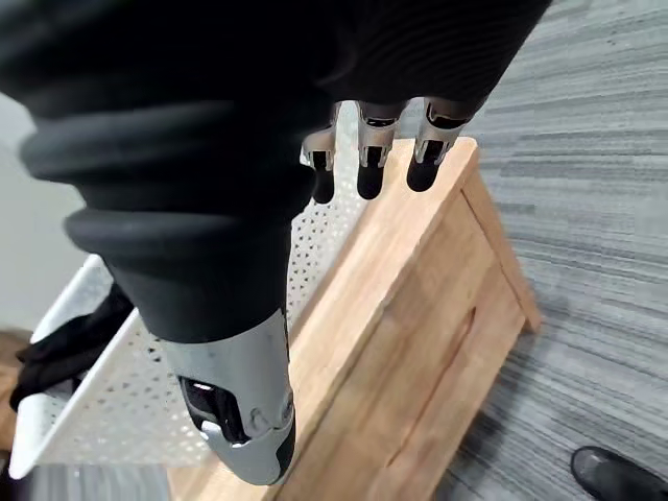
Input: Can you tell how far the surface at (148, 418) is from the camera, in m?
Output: 0.275 m
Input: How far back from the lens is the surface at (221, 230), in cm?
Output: 6.0 cm
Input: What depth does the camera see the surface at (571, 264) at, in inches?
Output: 21.8 in
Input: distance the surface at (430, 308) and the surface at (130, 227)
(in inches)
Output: 13.2 in
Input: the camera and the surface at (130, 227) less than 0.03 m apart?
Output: Nope
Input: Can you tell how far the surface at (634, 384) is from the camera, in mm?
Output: 450 mm
